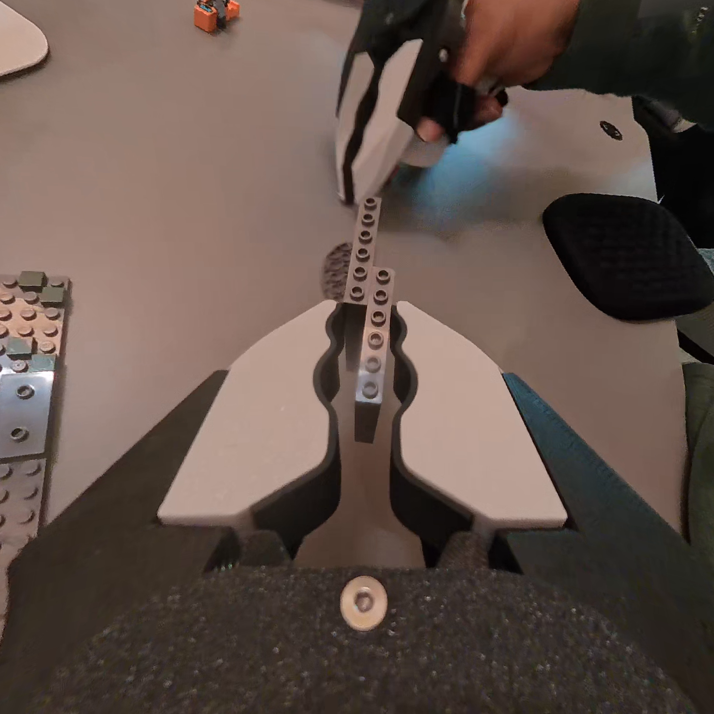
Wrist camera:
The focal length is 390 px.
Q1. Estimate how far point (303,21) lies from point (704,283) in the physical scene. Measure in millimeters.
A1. 437 mm

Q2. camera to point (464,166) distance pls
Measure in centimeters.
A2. Somewhere near 32.7 cm.

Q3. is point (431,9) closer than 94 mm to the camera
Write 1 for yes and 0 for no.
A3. 0

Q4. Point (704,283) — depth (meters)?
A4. Approximately 0.340 m.

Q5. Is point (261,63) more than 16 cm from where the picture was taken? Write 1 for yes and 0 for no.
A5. 1

